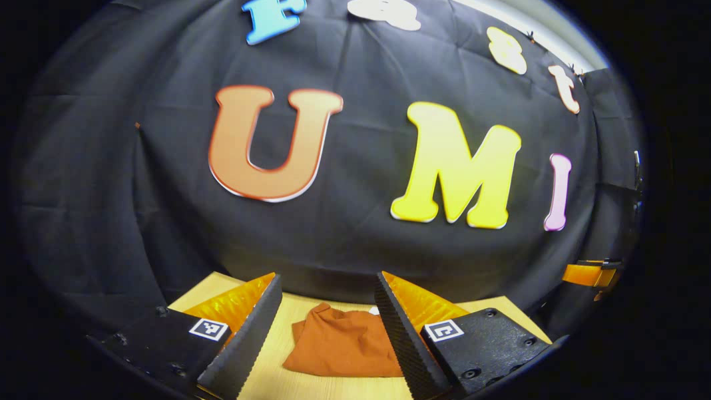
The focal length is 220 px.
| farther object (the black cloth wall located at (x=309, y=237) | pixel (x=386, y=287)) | black cloth wall located at (x=309, y=237) |
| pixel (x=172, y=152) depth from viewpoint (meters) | 0.36 |
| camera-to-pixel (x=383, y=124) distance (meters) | 0.41 |
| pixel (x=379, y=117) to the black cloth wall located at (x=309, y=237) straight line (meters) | 0.31 |
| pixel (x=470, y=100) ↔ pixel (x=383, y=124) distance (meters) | 0.24 |
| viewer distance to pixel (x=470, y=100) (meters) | 0.40 |
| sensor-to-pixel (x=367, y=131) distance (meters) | 0.41 |
